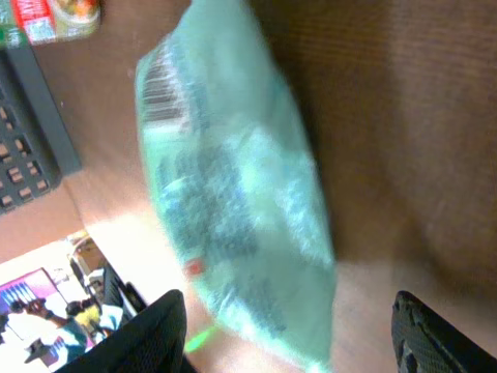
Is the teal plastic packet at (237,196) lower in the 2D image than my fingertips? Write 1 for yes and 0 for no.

0

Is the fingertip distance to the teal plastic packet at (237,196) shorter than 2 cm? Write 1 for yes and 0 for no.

0

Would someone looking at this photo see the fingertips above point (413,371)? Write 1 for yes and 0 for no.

1

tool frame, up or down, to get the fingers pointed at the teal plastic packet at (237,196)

up

